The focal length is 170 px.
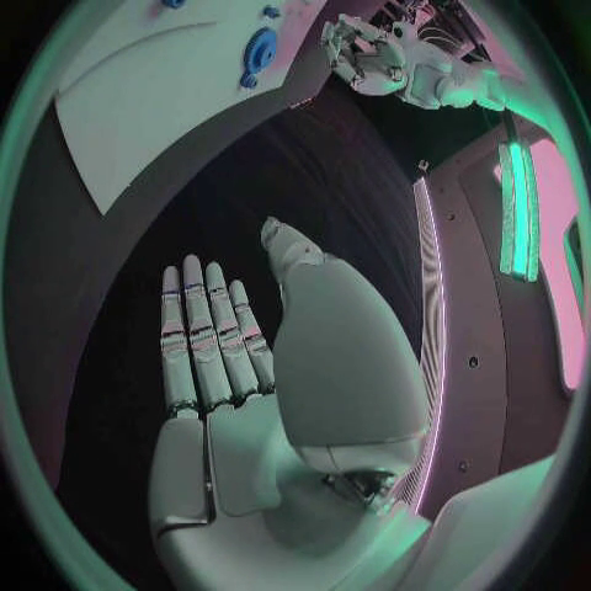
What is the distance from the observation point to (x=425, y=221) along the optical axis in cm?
179.4

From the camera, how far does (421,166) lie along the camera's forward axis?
1822 mm

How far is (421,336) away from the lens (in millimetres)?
1400

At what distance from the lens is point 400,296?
4.009 ft

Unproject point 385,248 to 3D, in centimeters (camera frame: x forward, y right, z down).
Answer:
(119.4, 77.3, -30.7)

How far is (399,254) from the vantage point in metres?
1.317

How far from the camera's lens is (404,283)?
1293 millimetres

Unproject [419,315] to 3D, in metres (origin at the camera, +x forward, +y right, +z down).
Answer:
(1.411, 1.335, 0.172)

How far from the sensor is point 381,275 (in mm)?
1094

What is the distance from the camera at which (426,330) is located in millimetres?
1418

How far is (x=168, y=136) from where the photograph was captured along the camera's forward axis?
121mm

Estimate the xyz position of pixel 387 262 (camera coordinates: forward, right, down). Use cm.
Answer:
(117.0, 76.2, -20.5)
